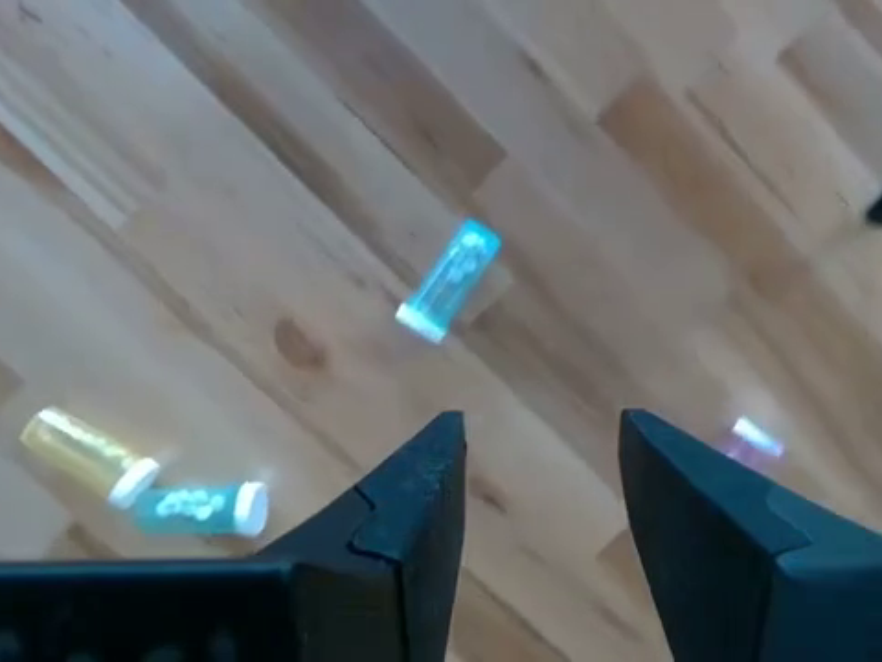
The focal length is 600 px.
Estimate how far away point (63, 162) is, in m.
0.306
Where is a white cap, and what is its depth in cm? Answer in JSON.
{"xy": [252, 490], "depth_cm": 31.9}
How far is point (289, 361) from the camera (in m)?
0.321
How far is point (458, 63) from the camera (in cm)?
30.8
